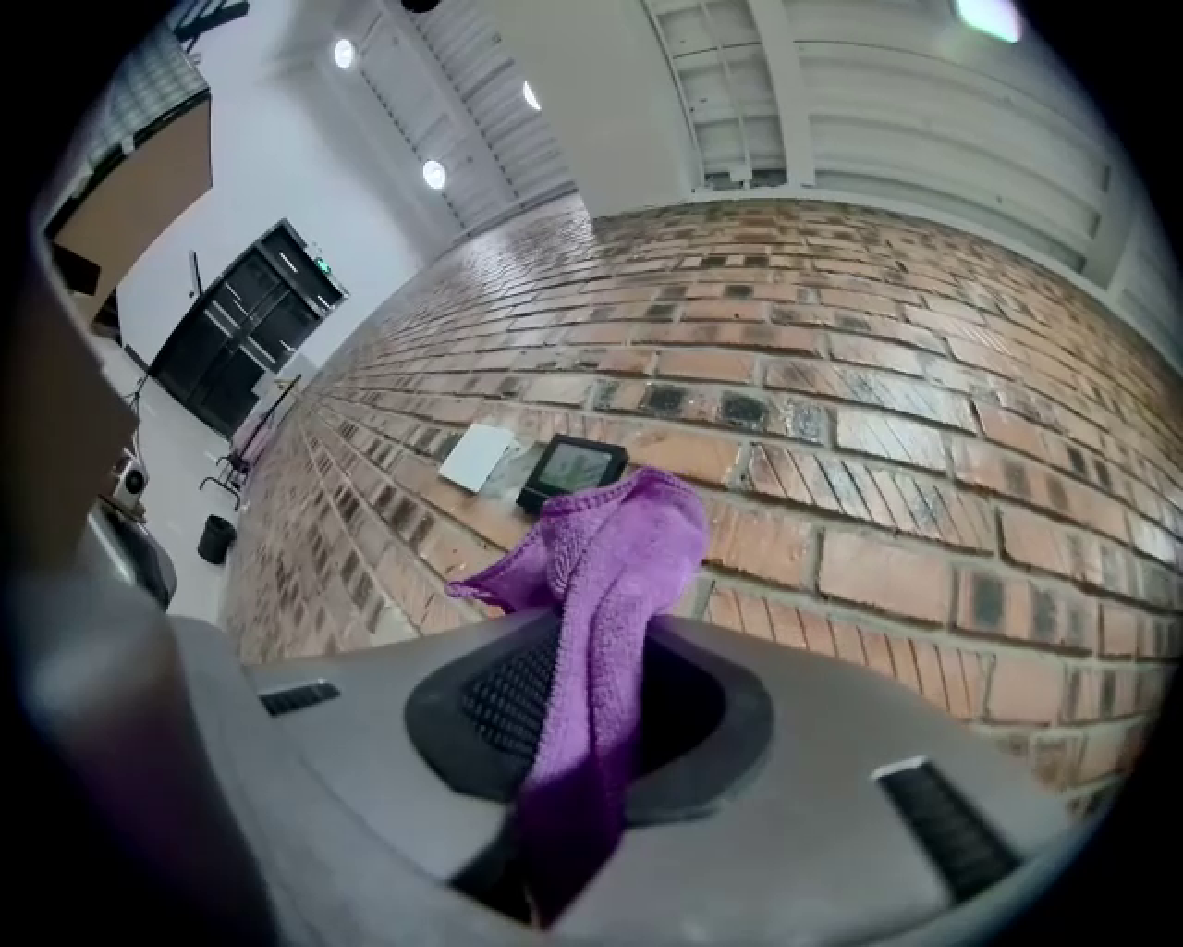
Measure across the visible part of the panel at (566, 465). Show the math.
Actual size ≈ 9.6 cm
Edges: (526, 483), (614, 445)
Size in the image = sqrt((614 - 526)^2 + (483 - 445)^2) = 96 px
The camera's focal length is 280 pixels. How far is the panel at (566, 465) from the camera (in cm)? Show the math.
Depth = focal length * actual size / size in the image = 280 * 9.6 / 96 = 28.0 cm
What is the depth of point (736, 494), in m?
0.21
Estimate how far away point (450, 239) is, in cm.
388.2
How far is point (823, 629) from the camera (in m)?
0.14
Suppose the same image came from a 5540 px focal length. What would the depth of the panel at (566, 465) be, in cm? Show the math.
Depth = focal length * actual size / size in the image = 5540 * 9.6 / 96 = 554.0 cm
